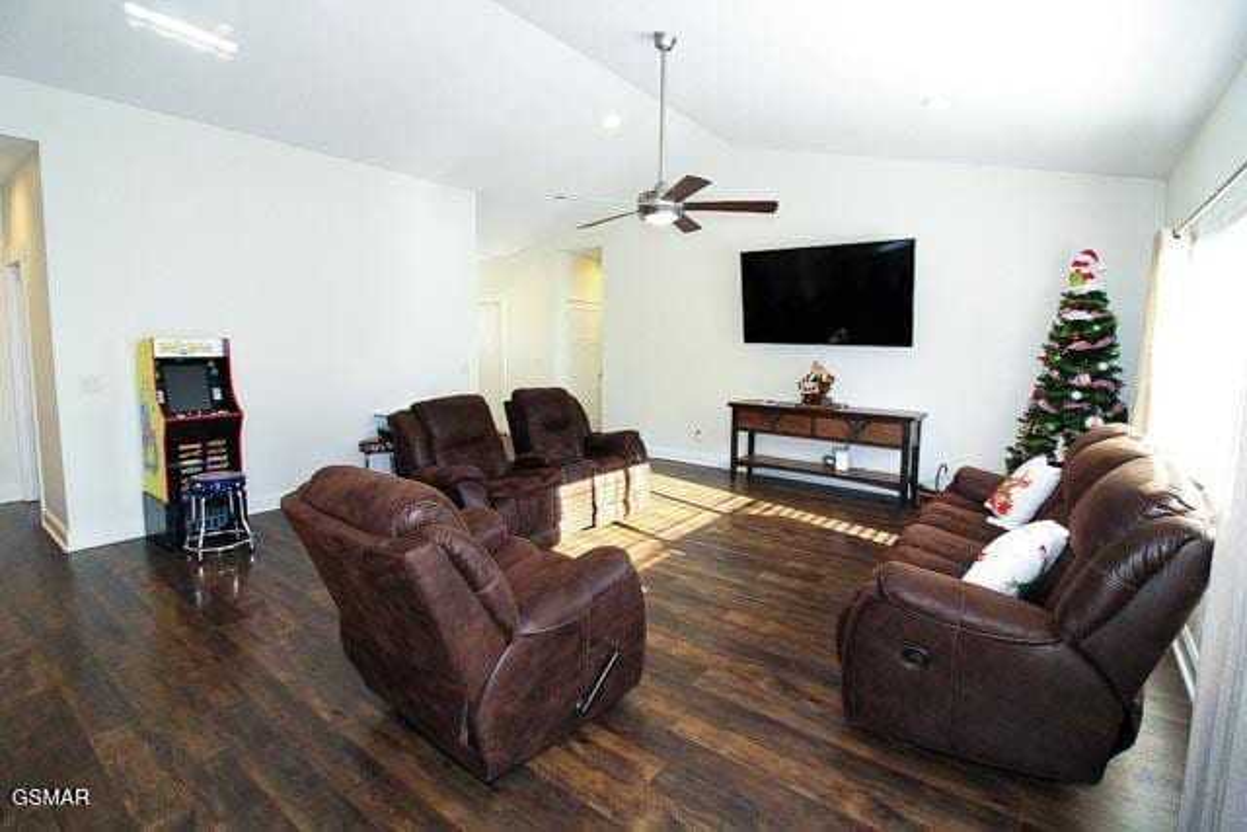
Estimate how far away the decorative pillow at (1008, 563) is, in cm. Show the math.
Endpoints: (986, 589), (1055, 520)
Physical size ≈ 36.0 cm
Apparent size = √((1055 − 986)² + (589 − 520)²) = 98 px
Focal length ≈ 630 px
Depth = focal length × physical size ÷ apparent size = 630 × 36.0 ÷ 98 = 231.4 cm
